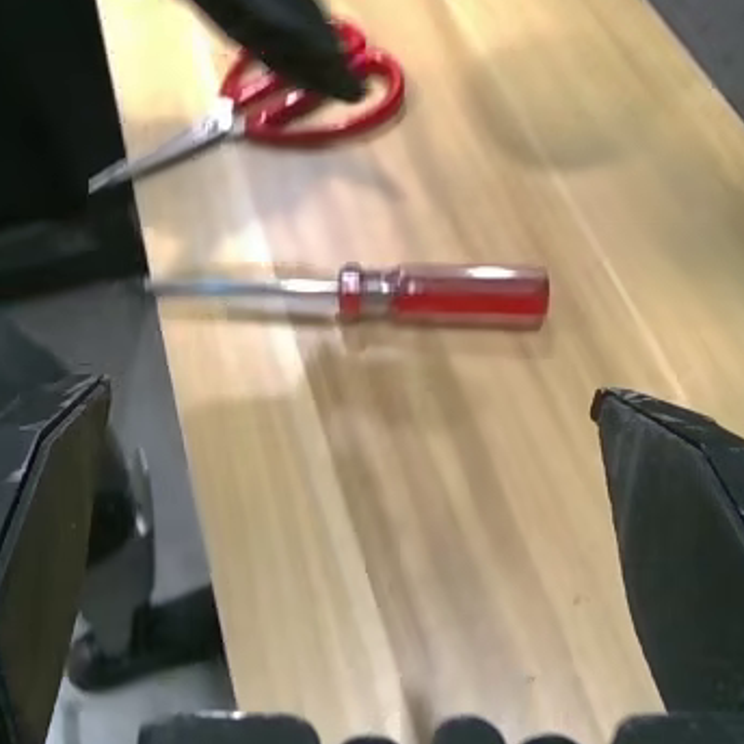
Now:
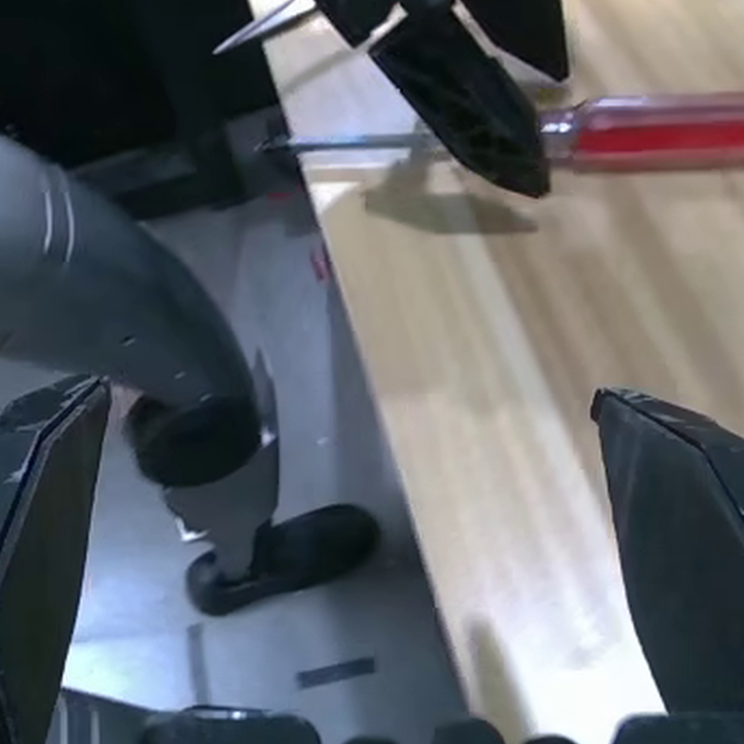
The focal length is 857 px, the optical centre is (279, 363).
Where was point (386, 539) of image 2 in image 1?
hidden
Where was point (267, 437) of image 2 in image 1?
[141, 527]
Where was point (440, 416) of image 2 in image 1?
[257, 546]
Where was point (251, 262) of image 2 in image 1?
[150, 339]
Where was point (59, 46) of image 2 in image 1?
out of view
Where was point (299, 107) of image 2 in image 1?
[158, 248]
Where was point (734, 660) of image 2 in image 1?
on the gripper
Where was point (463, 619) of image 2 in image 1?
hidden
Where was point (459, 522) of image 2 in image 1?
[265, 645]
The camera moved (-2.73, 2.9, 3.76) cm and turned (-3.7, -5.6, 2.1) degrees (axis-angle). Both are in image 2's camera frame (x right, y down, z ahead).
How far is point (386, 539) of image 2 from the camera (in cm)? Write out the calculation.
In image 1: hidden, so can't triangulate
Depth by eye ~ 88.8 cm
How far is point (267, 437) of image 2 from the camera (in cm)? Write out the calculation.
In image 1: (141, 527)
Lens distortion: small
Corrected for the turn = (141, 527) rotated by (3.7, 5.6, -2.1) degrees = (232, 472)
Parallax in x = 232 - 267 = -35 px
Pixels from centre = 232 - 279 = -47 px
Depth = (focal length * move right - pixels from centre * move ahead) / parallax = (857 * (-2.73) - (-47) * 3.76) / (-35) = (-2339.61 - (-176.72)) / (-35) = -2162.89 / (-35) = 61.8 cm
